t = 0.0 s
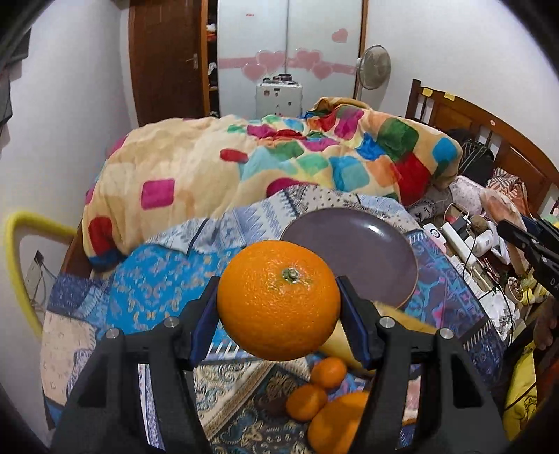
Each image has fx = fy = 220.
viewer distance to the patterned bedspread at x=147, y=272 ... 25.7 cm
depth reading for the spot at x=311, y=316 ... 8.1 cm
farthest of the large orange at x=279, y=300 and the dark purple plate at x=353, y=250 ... the dark purple plate
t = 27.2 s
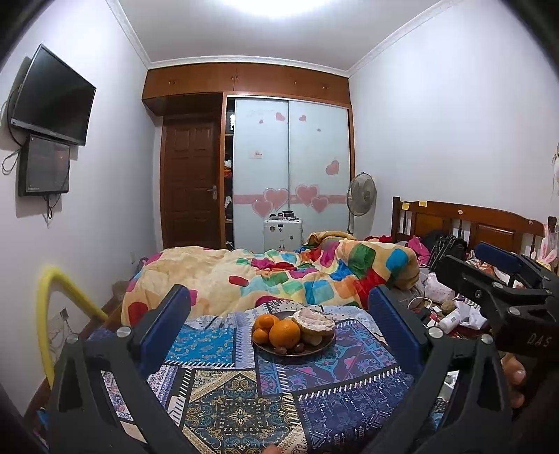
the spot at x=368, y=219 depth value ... 221.4 cm
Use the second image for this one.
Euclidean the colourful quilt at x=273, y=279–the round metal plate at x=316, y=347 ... 52.6 cm
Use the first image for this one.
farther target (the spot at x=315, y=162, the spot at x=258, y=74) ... the spot at x=258, y=74
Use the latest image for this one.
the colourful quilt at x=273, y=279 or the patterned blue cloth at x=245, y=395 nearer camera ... the patterned blue cloth
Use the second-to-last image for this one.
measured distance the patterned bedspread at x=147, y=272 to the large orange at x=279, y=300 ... 26.0 cm
